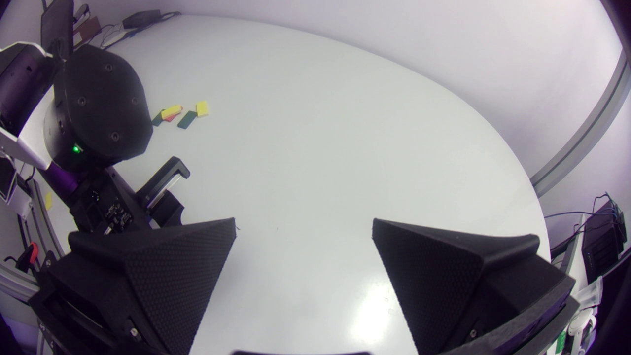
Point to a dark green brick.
(187, 120)
